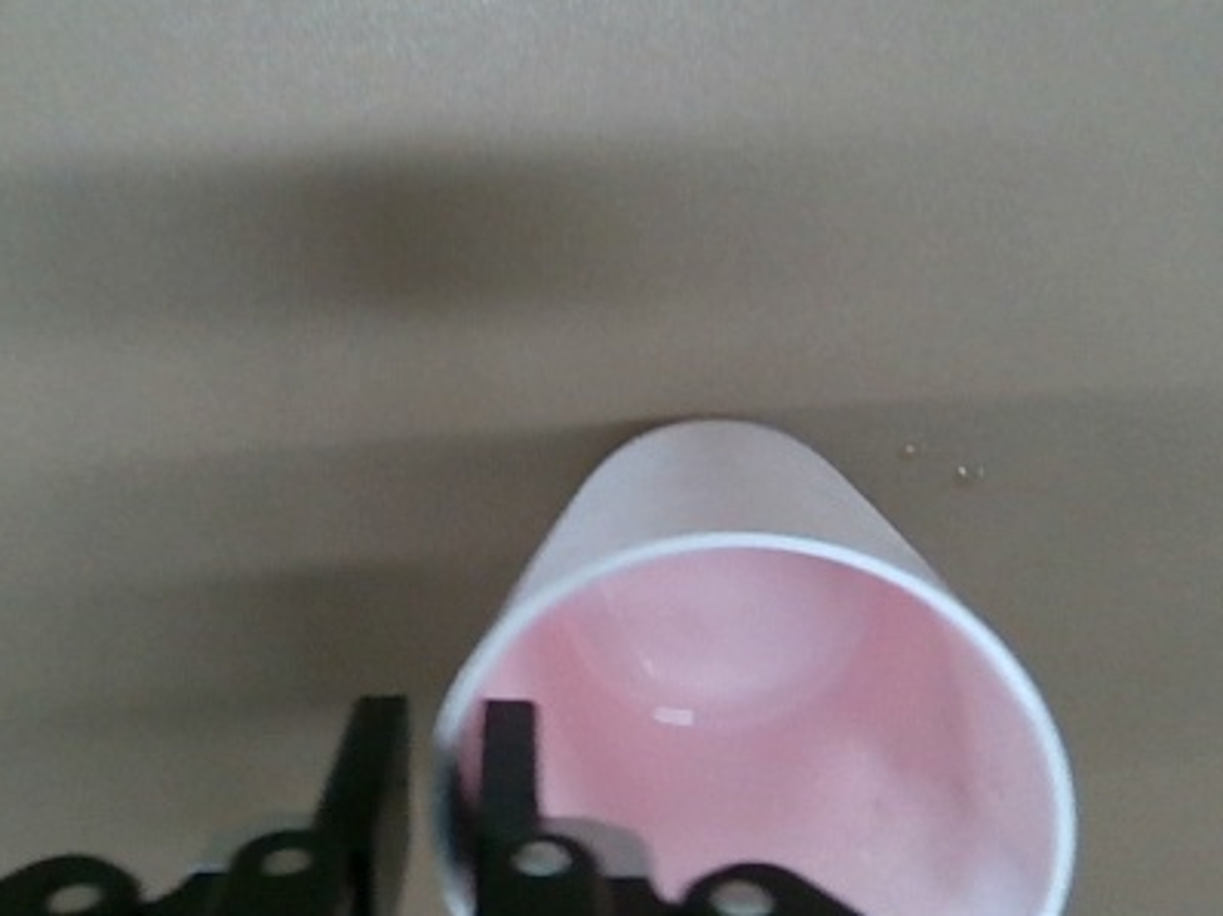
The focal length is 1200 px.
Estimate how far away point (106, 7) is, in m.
0.198
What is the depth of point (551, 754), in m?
0.194
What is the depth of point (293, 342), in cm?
21.2
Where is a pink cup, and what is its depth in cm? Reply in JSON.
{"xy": [757, 677], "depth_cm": 22.1}
